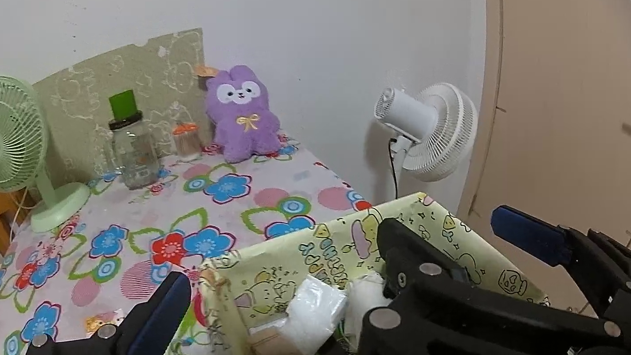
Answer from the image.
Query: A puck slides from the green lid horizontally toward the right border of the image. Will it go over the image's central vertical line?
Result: yes
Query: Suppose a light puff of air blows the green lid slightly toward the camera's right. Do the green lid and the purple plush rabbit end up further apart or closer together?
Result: closer together
